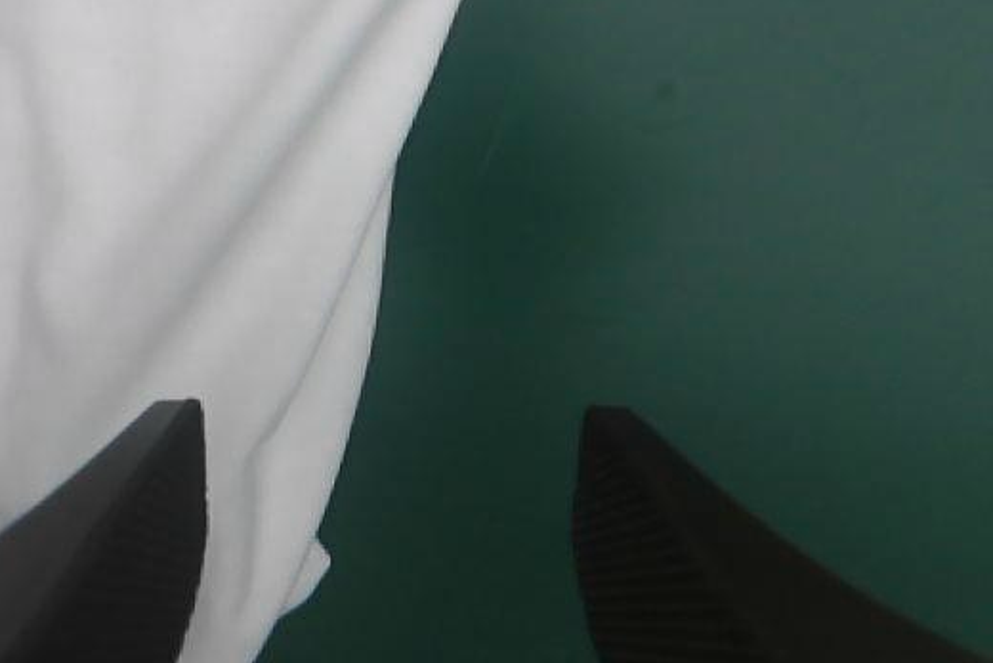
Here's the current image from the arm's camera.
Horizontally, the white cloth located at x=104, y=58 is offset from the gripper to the left.
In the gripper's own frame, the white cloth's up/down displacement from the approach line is 0.04 m up.
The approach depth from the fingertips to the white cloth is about 0.10 m.
